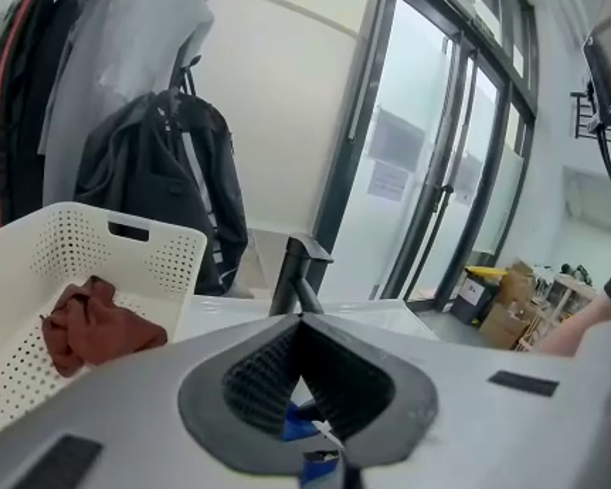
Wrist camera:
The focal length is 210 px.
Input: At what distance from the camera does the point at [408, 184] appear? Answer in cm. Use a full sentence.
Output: The estimated depth of the point at [408, 184] from the camera is 134.5 cm.
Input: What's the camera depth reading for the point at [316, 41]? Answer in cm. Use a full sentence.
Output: The distance between the lens and the point at [316, 41] is 81.2 cm.
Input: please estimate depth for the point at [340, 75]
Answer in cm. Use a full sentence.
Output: The point at [340, 75] is at a depth of 92.7 cm.
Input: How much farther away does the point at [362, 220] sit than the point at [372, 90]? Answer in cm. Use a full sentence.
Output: Along the optical axis, the point at [362, 220] lies beyond the point at [372, 90] by 36.2 cm.
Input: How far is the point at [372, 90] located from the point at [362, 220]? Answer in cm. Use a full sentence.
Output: The real-world distance between the point at [372, 90] and the point at [362, 220] is approximately 77.8 cm.
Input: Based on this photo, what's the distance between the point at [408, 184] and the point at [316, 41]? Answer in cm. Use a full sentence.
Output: The distance from the point at [408, 184] to the point at [316, 41] is 105.2 cm.
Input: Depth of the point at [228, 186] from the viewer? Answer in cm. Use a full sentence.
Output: The camera is separated from the point at [228, 186] by 52.8 cm.
